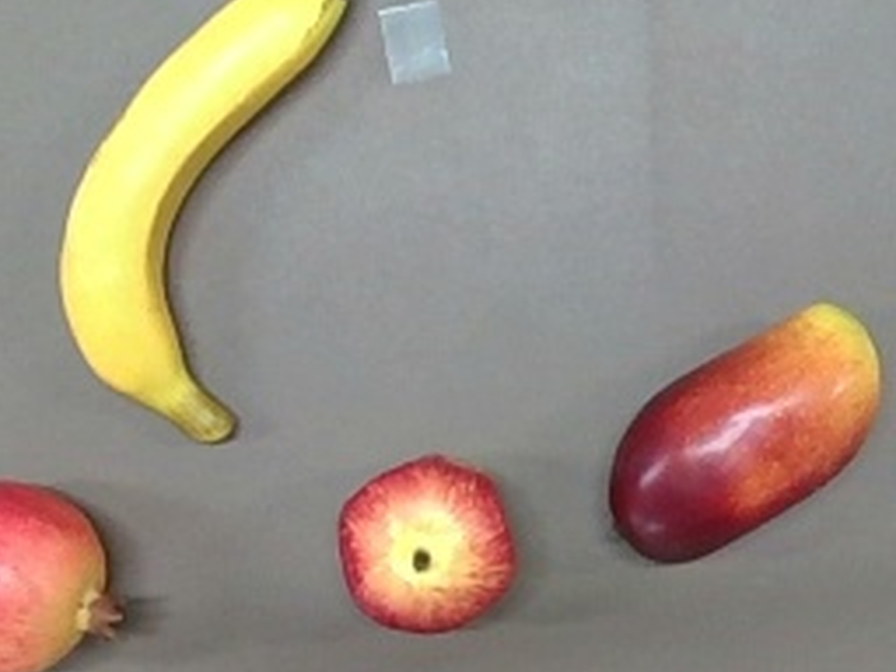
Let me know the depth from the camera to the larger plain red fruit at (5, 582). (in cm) 50.5
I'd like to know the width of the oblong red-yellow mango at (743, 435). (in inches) 2.5
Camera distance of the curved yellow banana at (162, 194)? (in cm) 52.1
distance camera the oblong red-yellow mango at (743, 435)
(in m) 0.502
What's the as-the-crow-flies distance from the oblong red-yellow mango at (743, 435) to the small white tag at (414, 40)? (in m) 0.204
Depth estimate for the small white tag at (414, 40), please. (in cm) 53.8
